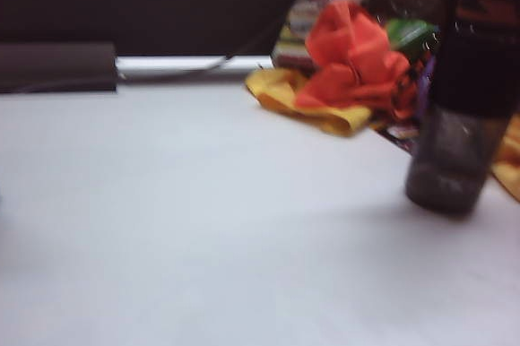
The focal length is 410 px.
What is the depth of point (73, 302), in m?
0.281
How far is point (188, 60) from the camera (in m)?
0.753
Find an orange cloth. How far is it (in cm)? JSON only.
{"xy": [347, 43], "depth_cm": 58.3}
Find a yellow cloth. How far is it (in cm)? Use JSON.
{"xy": [273, 87], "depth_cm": 64.6}
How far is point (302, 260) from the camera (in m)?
0.329
